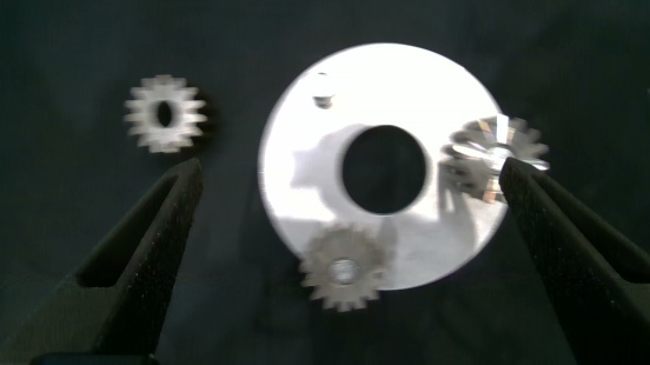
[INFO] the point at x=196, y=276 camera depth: 0.23 meters.
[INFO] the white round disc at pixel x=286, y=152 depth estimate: 0.21 meters.
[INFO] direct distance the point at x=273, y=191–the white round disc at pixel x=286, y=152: 0.02 meters.
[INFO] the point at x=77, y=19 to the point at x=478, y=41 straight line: 0.23 meters.
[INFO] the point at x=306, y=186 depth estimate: 0.21 meters.
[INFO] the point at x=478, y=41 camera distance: 0.21 meters.
